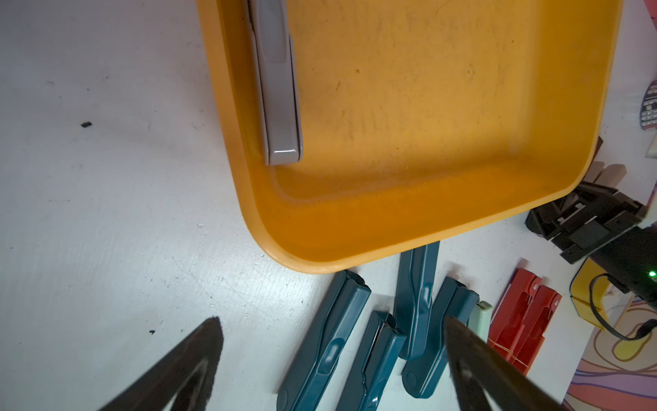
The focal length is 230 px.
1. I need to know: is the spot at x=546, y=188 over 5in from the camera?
Yes
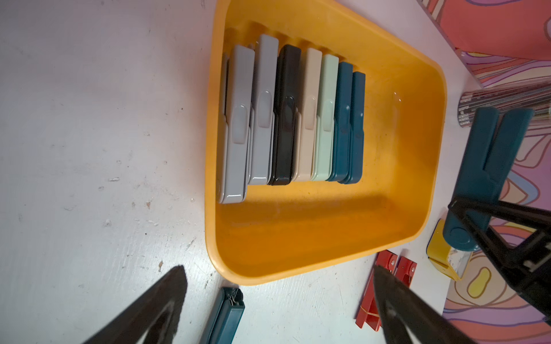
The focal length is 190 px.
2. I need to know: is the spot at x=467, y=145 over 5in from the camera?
Yes
